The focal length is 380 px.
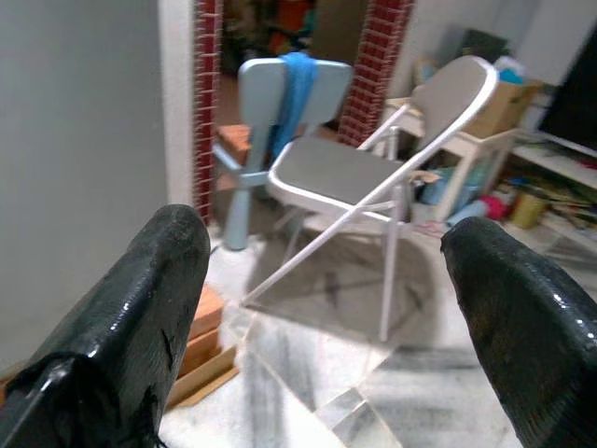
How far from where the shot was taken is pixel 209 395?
0.88 metres

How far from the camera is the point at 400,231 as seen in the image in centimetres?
91.8

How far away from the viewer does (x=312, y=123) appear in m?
1.20

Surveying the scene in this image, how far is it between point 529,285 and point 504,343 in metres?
0.01

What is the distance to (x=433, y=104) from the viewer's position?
911mm

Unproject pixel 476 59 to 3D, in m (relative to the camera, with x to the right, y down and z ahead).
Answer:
(0.412, -0.366, 0.869)

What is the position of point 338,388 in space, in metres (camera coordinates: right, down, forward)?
(0.100, 0.434, 0.948)

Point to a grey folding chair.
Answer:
[364,177]

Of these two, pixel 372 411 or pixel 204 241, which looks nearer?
pixel 204 241

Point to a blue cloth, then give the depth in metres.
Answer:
(298, 88), 1.033 metres

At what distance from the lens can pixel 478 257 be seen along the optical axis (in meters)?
0.08

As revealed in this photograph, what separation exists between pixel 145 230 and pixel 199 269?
0.02 m

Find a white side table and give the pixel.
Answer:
(476, 153)

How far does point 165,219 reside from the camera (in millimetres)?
87

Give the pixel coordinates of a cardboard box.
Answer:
(508,104)

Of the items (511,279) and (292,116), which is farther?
(292,116)

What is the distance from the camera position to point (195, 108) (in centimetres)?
110.4

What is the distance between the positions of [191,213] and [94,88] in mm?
511

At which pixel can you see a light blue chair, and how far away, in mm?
(270,112), 1071 mm

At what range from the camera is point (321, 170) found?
3.293 ft

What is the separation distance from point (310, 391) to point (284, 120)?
2.408 ft

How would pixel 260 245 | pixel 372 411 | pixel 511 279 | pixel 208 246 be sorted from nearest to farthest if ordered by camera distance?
pixel 511 279
pixel 208 246
pixel 372 411
pixel 260 245

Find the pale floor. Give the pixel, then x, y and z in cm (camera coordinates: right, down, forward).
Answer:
[308,372], at (2.5, 40.2, 96.9)
